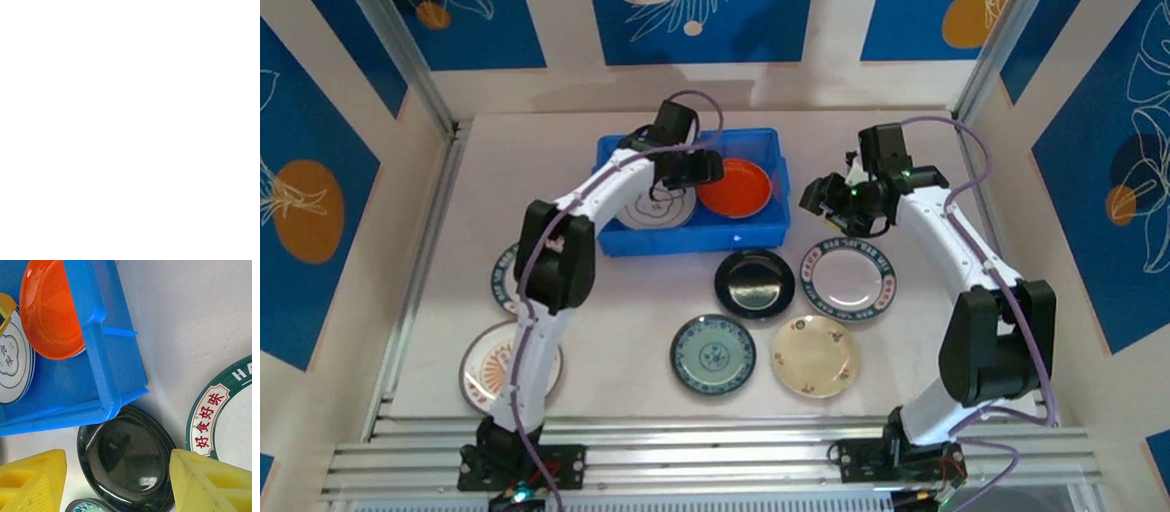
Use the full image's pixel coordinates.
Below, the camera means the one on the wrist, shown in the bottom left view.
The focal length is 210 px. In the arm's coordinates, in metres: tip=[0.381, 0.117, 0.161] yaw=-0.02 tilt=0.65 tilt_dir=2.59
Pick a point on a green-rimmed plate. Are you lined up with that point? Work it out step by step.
Green-rimmed plate: at (250, 428)
Where the gripper would land if lowered straight down: (193, 401)
Gap right in the image ≈ 0.052 m
Gap up in the image ≈ -0.018 m
Image right, in the arm's axes = (cos(yaw), sin(yaw)) = (cos(-0.02), sin(-0.02)) = (1.000, -0.020)
Image up, in the arm's axes = (-sin(yaw), cos(yaw)) = (0.020, 1.000)
Move = gap right * image right + gap up * image up = 0.052 * (1.000, -0.020) + (-0.018) * (0.020, 1.000) = (0.052, -0.019) m
Target = tip + move = (0.381, 0.117) + (0.052, -0.019) = (0.433, 0.098) m
Length of the move = sqrt(0.052^2 + (-0.019)^2) = 0.055 m
Lined up (within 0.02 m)? 0.055 >= 0.02, so no
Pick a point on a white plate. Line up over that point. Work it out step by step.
White plate: at (6, 360)
Where the gripper would land if lowered straight down: (193, 401)
Gap right in the image ≈ -0.312 m
Gap up in the image ≈ 0.035 m
Image right, in the arm's axes = (cos(yaw), sin(yaw)) = (cos(-0.02), sin(-0.02)) = (1.000, -0.020)
Image up, in the arm's axes = (-sin(yaw), cos(yaw)) = (0.020, 1.000)
Move = gap right * image right + gap up * image up = -0.312 * (1.000, -0.020) + 0.035 * (0.020, 1.000) = (-0.311, 0.041) m
Target = tip + move = (0.381, 0.117) + (-0.311, 0.041) = (0.070, 0.158) m
Length of the move = sqrt((-0.311)^2 + 0.041^2) = 0.314 m
Lined up to begin with (within 0.02 m)? 0.314 >= 0.02, so no
